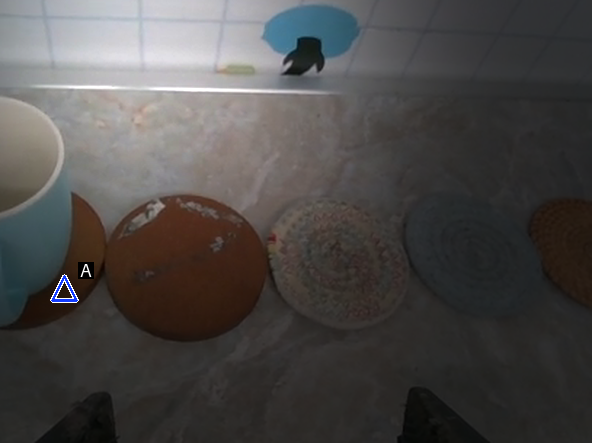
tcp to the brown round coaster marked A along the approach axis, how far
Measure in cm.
23.3 cm

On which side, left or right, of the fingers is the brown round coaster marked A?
Left

